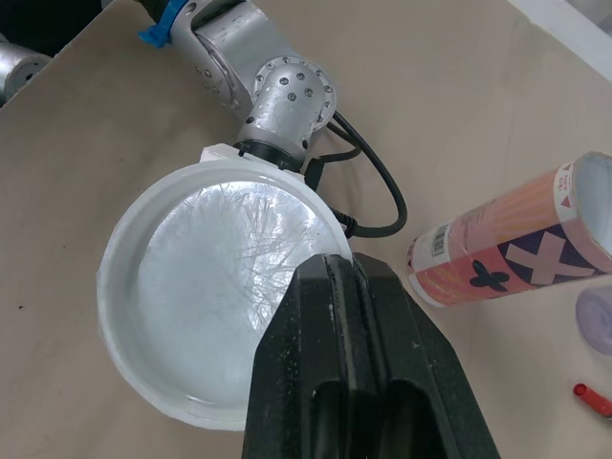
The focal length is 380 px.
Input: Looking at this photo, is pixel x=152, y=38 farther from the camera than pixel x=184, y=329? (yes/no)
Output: Yes
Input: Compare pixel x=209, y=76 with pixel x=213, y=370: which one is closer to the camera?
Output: Pixel x=213, y=370
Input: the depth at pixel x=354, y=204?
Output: Approx. 30.8 centimeters
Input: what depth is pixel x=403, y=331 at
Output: Approx. 6.2 centimeters
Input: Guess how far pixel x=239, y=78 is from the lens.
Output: Approx. 23.5 centimeters
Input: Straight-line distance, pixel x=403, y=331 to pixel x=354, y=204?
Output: Approx. 25.0 centimeters
